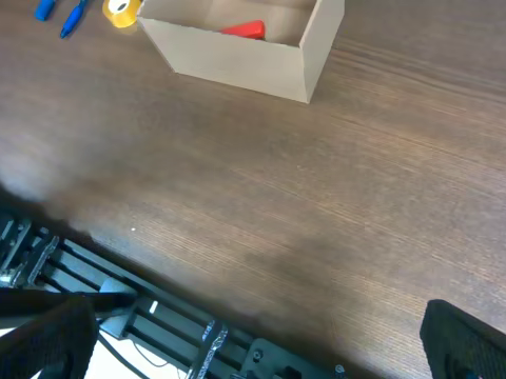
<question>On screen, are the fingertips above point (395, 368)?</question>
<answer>Yes.</answer>
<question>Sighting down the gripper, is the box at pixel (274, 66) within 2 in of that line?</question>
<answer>yes</answer>
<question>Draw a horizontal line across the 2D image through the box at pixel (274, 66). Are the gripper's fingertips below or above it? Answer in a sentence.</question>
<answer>The gripper's fingertips appear below the box at pixel (274, 66) in the 2D image.</answer>
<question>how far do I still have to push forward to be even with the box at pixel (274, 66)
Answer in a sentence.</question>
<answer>Moving straight along its axis, the tool tip reaches the level of the box at pixel (274, 66) after 320 mm.</answer>
